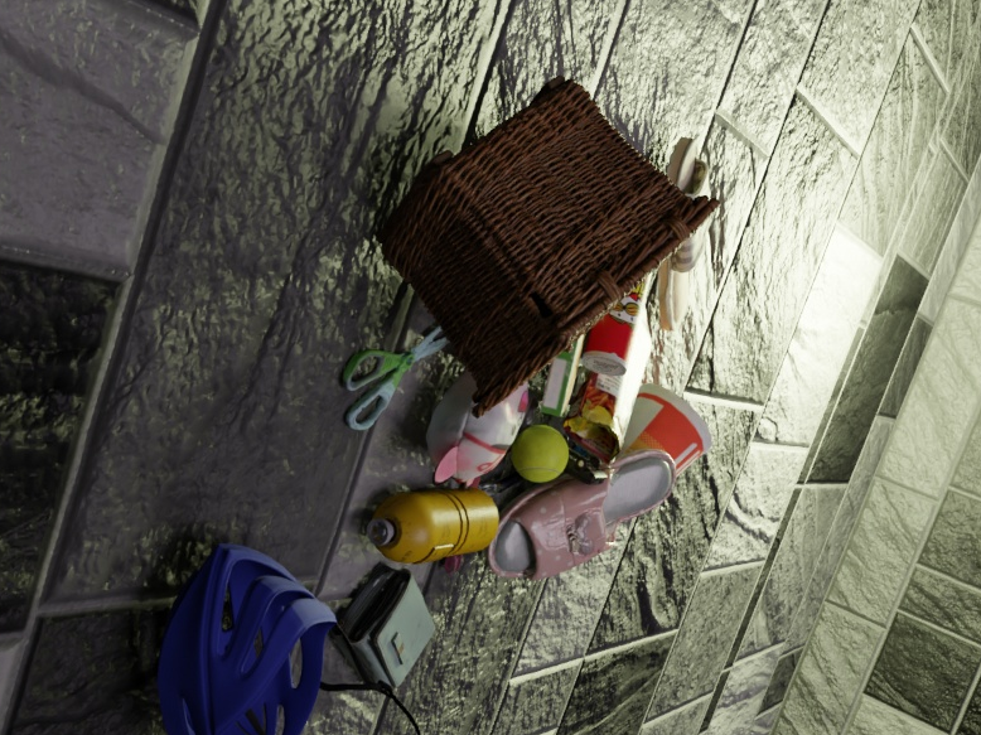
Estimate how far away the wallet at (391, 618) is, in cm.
120.0
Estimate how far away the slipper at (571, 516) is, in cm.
139.2
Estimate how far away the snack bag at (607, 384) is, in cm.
135.4
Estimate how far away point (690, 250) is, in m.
1.396
